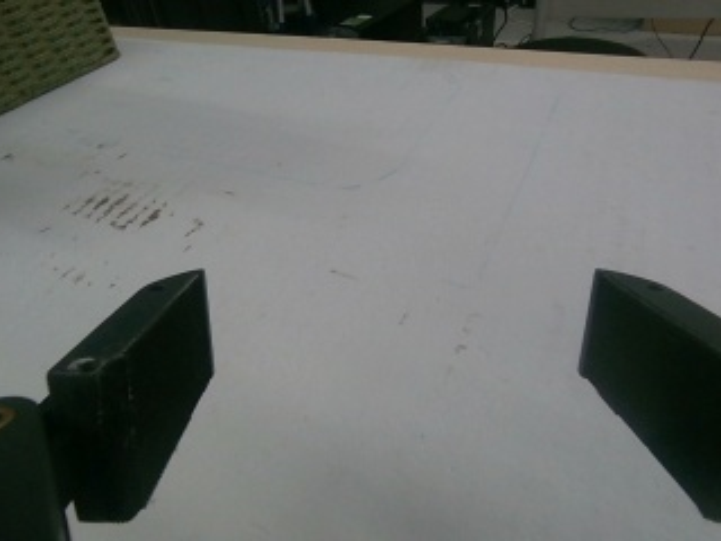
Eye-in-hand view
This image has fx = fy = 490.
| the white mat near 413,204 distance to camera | 27.2 cm. |
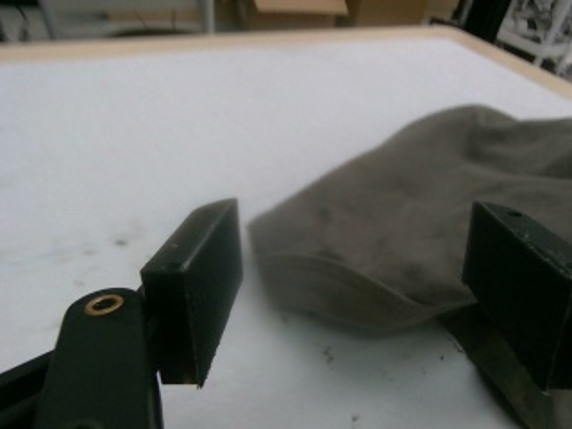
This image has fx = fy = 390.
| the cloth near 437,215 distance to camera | 17.1 cm. |
